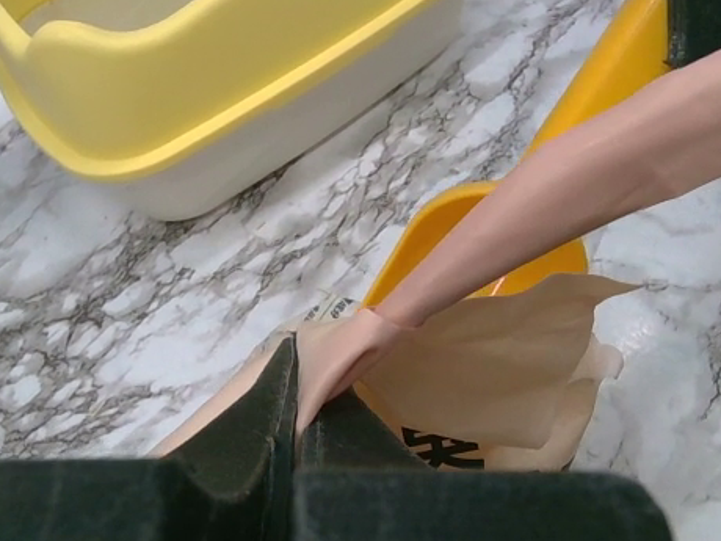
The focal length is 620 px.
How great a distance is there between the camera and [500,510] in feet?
0.107

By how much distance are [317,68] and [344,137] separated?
0.087 meters

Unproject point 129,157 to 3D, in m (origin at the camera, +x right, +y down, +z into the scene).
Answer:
(-0.144, -0.070, 0.376)

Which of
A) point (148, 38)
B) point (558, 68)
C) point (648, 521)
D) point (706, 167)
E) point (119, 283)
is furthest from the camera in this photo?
point (558, 68)

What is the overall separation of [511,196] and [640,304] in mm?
298

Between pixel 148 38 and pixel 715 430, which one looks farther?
pixel 148 38

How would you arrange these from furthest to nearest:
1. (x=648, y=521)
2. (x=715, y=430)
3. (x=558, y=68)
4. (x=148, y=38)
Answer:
1. (x=558, y=68)
2. (x=148, y=38)
3. (x=715, y=430)
4. (x=648, y=521)

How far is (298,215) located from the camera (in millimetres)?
441

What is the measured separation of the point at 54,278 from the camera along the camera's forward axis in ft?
1.479

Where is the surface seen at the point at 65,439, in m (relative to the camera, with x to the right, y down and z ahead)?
(-0.185, 0.106, 0.374)

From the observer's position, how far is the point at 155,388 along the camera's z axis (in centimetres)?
38.4

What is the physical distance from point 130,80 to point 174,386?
186 millimetres

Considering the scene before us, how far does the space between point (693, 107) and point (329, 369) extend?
6.6cm

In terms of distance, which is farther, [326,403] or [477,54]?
[477,54]

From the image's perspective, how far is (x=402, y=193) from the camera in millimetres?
435

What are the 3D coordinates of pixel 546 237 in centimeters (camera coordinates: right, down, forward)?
(2.8, -0.5, 9.5)

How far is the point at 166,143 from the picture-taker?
0.377 meters

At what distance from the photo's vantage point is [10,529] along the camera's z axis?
0.031 metres

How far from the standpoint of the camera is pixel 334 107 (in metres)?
0.447

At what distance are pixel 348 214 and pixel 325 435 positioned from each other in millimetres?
350

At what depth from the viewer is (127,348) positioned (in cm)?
40.4

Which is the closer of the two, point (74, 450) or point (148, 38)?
point (148, 38)

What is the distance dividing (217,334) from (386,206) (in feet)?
0.476
